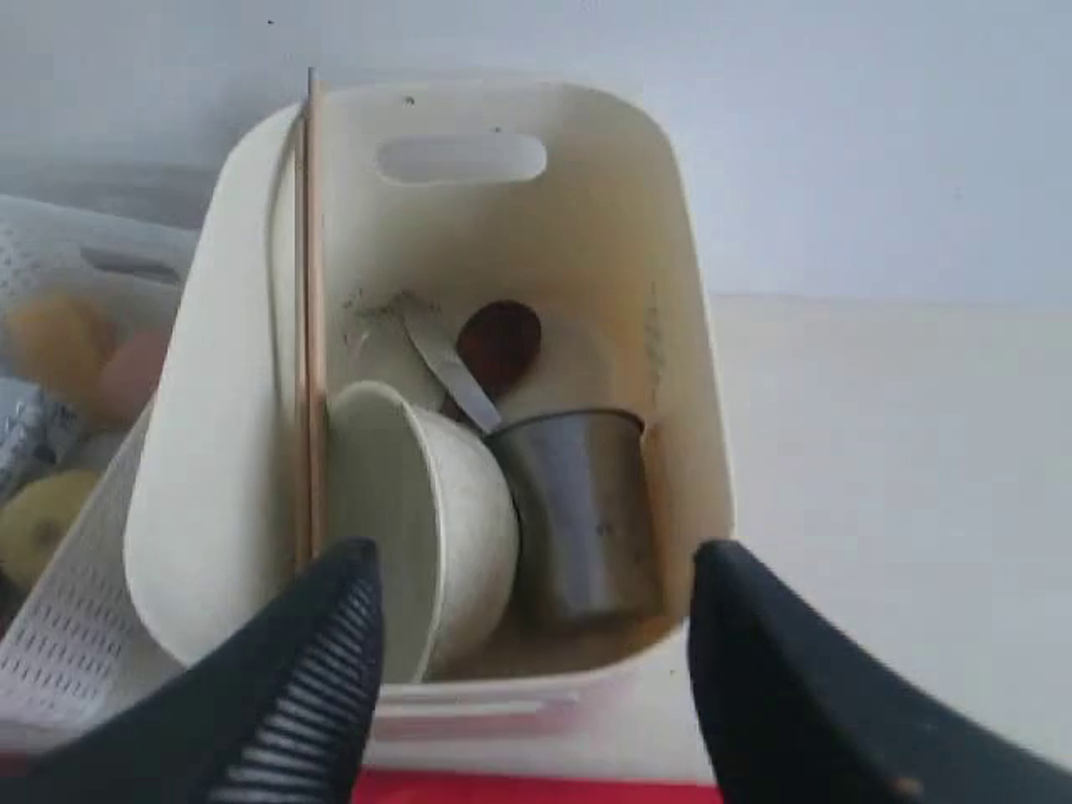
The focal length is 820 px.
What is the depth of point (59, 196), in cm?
43.9
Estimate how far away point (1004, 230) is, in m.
0.397
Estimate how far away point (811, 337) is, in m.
0.435
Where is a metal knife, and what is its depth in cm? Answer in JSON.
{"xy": [448, 377], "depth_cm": 42.2}
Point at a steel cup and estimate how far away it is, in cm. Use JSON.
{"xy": [583, 510], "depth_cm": 31.9}
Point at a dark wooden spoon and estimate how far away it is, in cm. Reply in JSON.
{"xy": [499, 344], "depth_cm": 41.2}
